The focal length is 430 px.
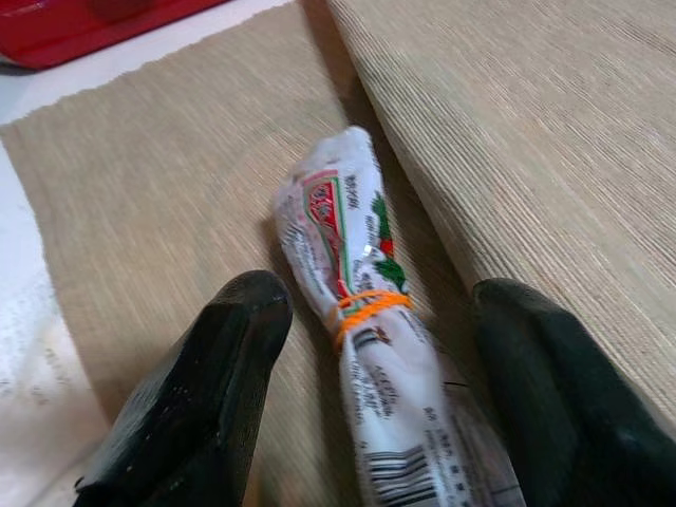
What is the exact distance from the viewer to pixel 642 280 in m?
0.11

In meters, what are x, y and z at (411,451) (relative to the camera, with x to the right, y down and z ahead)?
(0.013, 0.036, 0.080)

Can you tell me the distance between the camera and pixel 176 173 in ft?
0.55

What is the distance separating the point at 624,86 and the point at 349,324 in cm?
15.0

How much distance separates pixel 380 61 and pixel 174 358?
130 millimetres

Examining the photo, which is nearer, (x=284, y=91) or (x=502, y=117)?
(x=502, y=117)

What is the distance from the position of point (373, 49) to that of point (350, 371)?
0.409 feet

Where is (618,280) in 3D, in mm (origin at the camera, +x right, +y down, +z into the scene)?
(72, 6, 111)

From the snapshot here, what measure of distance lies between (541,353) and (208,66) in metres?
0.20

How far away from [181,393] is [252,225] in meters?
0.09

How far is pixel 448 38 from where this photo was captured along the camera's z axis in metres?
0.18

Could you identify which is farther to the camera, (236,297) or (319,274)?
(319,274)

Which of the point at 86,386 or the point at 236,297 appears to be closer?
the point at 236,297

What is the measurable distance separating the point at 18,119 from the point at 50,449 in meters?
0.15

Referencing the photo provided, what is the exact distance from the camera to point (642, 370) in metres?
0.10

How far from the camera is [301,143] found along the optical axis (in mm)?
169

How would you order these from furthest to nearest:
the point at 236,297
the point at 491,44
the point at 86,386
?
1. the point at 491,44
2. the point at 86,386
3. the point at 236,297

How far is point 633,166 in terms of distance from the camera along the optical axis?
0.468ft

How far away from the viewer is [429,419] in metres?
0.08

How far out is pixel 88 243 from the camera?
153 mm

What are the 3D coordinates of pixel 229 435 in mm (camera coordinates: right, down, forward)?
(-16, 27, 64)

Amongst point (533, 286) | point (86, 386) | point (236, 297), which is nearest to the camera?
point (236, 297)

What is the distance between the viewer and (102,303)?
142 mm
